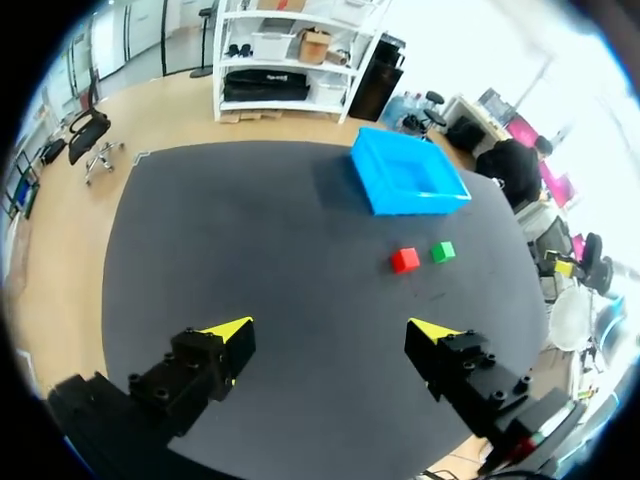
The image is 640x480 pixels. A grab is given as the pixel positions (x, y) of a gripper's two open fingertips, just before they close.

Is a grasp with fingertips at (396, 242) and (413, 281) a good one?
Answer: Yes

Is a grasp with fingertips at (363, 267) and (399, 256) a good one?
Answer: No

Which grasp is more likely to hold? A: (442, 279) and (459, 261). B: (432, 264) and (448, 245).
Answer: B

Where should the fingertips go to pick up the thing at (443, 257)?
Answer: [[431, 235], [450, 271]]

